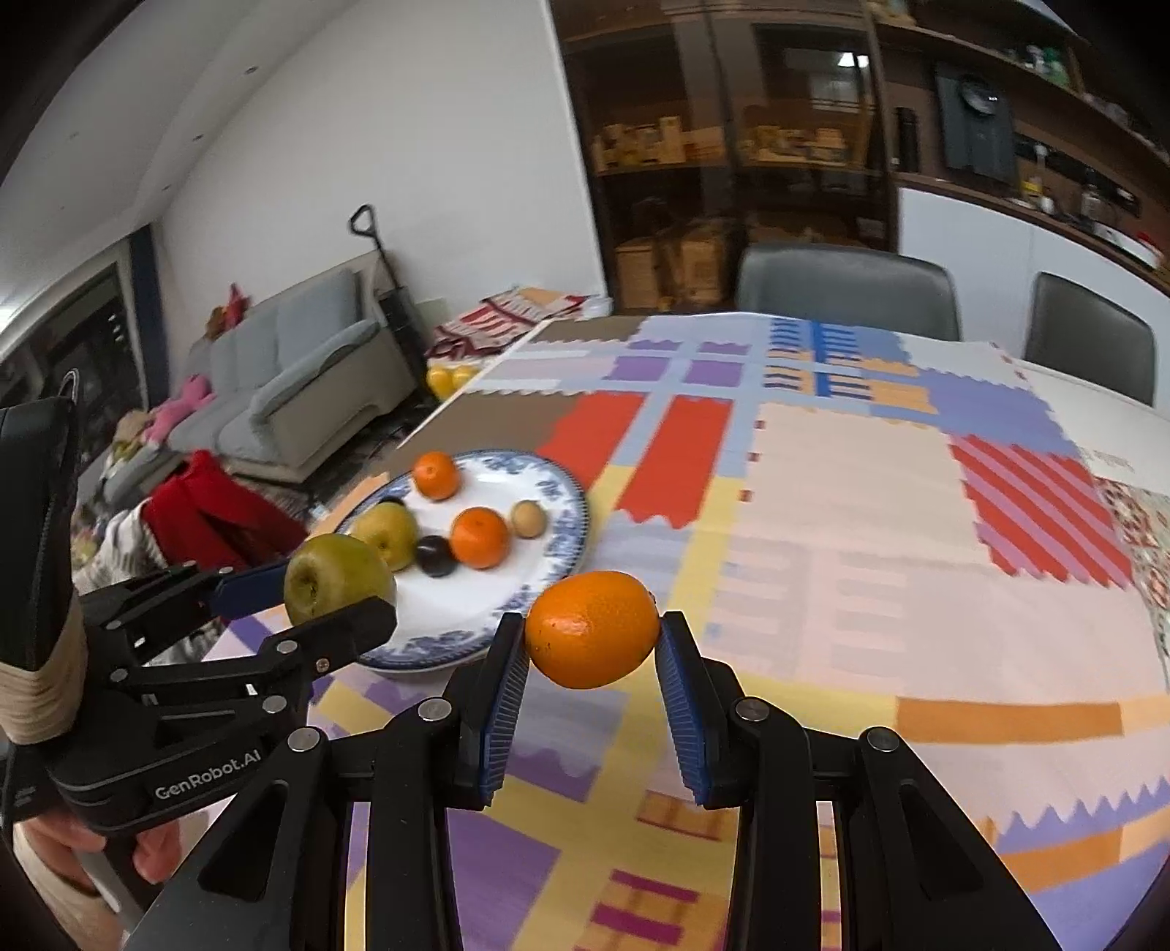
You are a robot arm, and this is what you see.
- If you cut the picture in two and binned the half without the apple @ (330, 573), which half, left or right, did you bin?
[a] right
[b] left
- a
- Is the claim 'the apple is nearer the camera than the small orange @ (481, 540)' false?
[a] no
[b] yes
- a
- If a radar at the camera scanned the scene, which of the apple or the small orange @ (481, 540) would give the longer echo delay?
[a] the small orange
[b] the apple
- a
